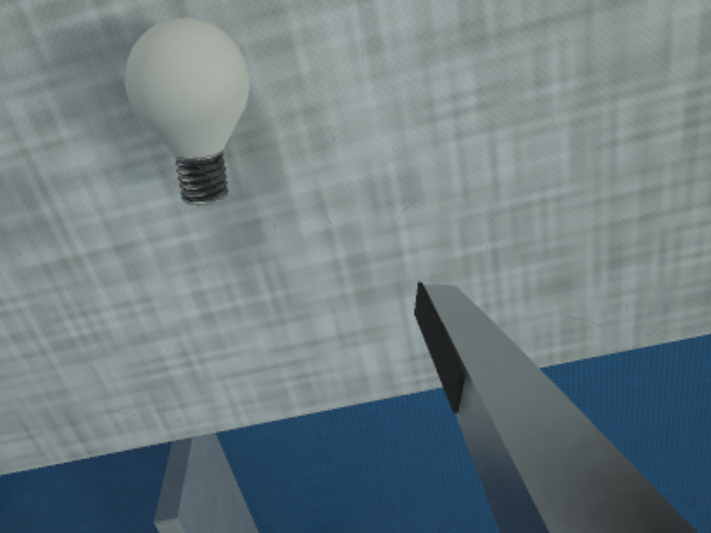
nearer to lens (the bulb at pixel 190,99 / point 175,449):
The bulb at pixel 190,99
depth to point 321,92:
0.18 m
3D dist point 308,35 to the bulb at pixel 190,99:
0.05 m
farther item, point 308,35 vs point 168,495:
Point 168,495
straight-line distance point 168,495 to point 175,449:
0.13 m
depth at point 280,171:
0.19 m
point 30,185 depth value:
0.18 m
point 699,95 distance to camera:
0.20 m
